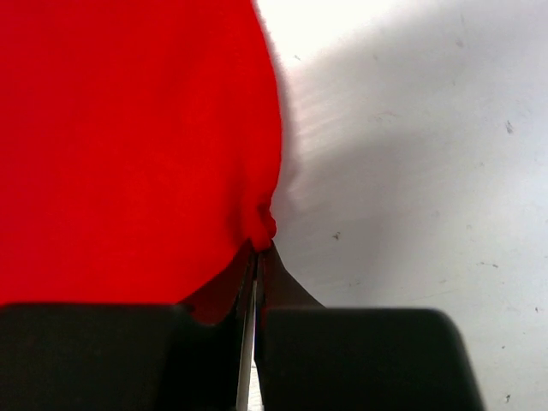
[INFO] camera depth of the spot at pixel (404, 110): 4.7 inches.
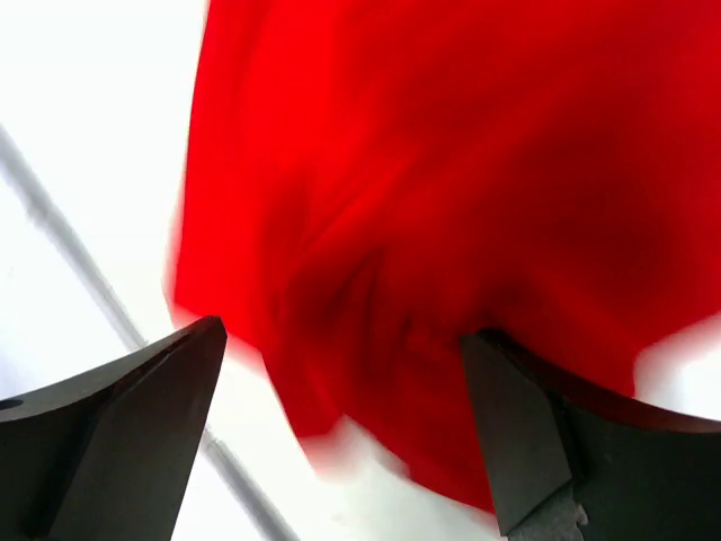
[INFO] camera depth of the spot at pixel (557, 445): 3.1 inches.
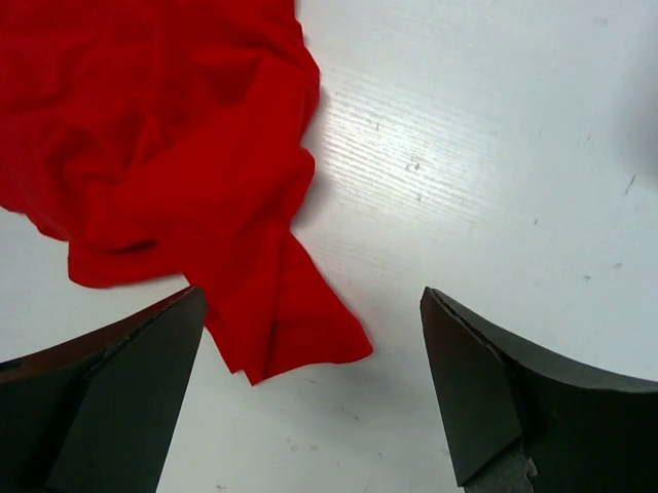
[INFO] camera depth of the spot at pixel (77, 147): 11.3 inches.
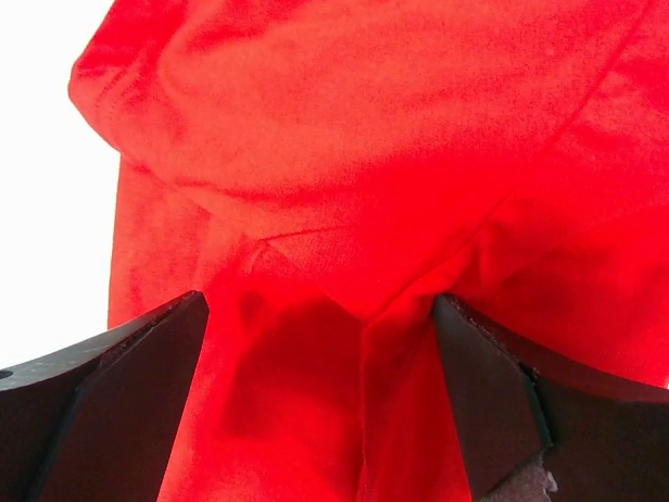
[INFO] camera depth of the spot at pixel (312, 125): 5.5 inches.
